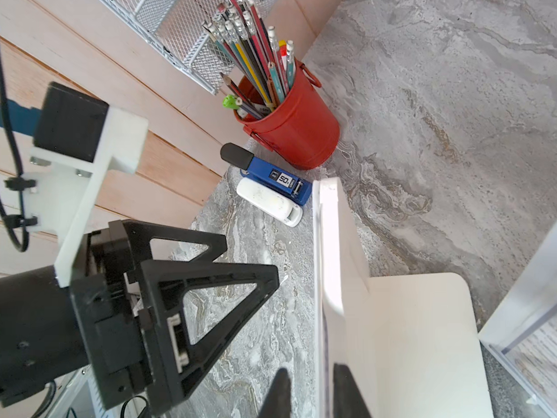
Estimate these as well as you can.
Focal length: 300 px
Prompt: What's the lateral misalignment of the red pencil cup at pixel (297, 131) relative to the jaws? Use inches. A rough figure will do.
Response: Estimate: 1 inch left.

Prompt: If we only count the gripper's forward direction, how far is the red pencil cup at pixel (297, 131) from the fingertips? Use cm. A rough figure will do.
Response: I'd say 31 centimetres.

